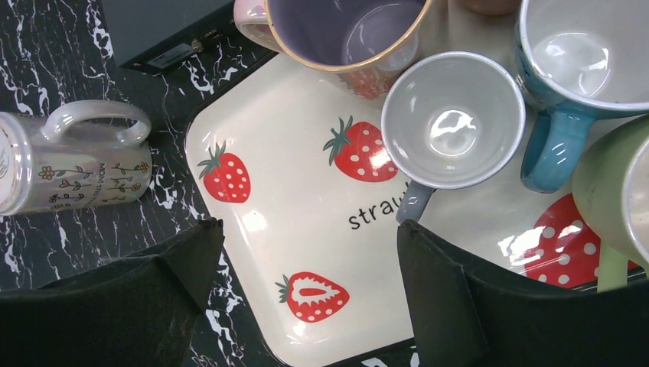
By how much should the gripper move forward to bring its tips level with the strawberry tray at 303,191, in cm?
10.4cm.
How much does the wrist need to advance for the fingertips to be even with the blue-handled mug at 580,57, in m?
0.114m.
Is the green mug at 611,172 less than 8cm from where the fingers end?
No.
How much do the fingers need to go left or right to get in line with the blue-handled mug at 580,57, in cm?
Right by 17.3cm.
